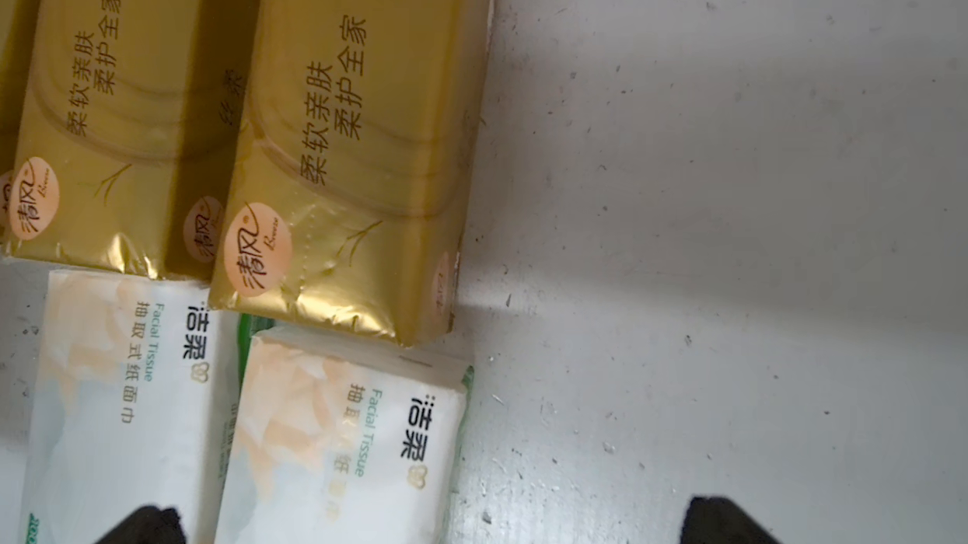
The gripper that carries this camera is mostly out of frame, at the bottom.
**Question:** In the approach direction, what's the distance between the fingertips and the white tissue pack at pixel (349, 410)?
(A) 4.1 cm (B) 8.9 cm (C) 19.4 cm (D) 1.9 cm
**Answer:** (B)

**Question:** In 3D, how far are the fingertips from the end gold box at pixel (344, 216)?
(A) 24.7 cm (B) 11.2 cm
**Answer:** (B)

**Question:** Sideways adjustment for the white tissue pack at pixel (349, 410)?
(A) right: 2.8 cm (B) left: 2.8 cm
**Answer:** (B)

